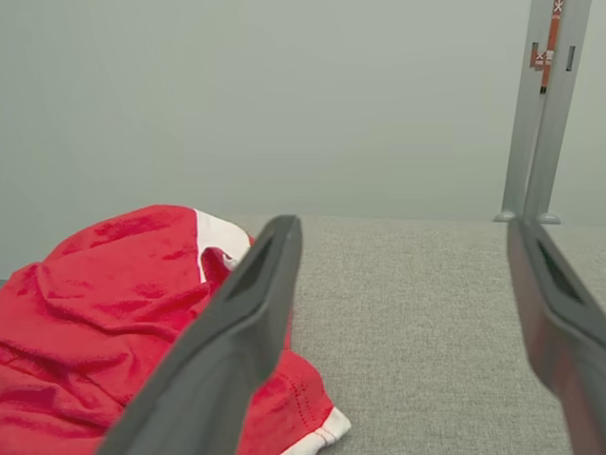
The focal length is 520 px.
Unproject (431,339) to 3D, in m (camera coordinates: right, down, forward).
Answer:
(0.082, 0.071, 0.322)

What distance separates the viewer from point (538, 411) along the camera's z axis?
0.266 meters

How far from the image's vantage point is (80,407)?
0.890 ft

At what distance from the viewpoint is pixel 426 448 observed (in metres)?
0.255

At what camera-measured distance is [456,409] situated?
273mm

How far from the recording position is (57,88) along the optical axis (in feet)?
2.588

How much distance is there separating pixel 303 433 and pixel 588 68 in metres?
0.647

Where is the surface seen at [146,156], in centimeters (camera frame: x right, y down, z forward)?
(-23.2, -10.8, 81.8)

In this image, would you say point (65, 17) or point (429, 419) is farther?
point (65, 17)

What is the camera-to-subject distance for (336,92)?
72.9 cm

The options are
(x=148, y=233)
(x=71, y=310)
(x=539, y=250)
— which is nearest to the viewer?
(x=539, y=250)

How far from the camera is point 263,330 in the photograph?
84 millimetres

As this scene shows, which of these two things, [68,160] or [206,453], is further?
[68,160]

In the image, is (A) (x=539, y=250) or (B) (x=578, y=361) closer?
(B) (x=578, y=361)

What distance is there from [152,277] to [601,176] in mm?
671

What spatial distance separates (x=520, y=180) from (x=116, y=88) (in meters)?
0.609

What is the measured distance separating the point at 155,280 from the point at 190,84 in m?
0.475

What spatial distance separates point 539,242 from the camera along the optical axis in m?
0.091

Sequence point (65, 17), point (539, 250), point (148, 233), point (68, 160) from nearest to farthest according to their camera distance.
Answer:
point (539, 250) → point (148, 233) → point (65, 17) → point (68, 160)

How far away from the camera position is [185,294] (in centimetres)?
33.2

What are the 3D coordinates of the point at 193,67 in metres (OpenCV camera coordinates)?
(-0.152, -0.224, 0.745)

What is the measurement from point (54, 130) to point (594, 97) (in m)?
0.794

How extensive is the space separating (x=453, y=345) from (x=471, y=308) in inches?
1.67
